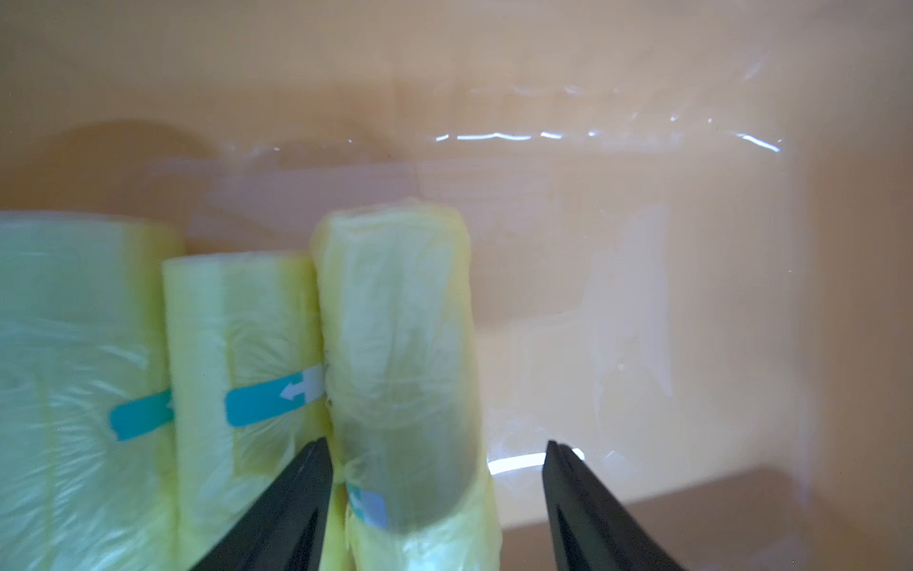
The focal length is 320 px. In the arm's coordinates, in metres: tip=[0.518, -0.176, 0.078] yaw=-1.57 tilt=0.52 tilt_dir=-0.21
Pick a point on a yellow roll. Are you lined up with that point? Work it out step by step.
Yellow roll: pixel (391, 254)
Where the gripper would land: (451, 462)
Gap right in the picture ≈ -0.017 m
Gap up in the picture ≈ 0.057 m
Picture right, in the arm's axes = (cos(yaw), sin(yaw)) = (cos(-1.57), sin(-1.57)) = (0.001, -1.000)
Picture up, in the arm's axes = (-sin(yaw), cos(yaw)) = (1.000, 0.001)
Move = gap right * picture right + gap up * picture up = -0.017 * (0.001, -1.000) + 0.057 * (1.000, 0.001) = (0.057, 0.017) m
Target = tip + move = (0.518, -0.176) + (0.057, 0.017) = (0.575, -0.159) m
Distance to move = sqrt(0.057^2 + 0.017^2) = 0.059 m
Lined up (within 0.02 m)? 0.059 >= 0.02, so no
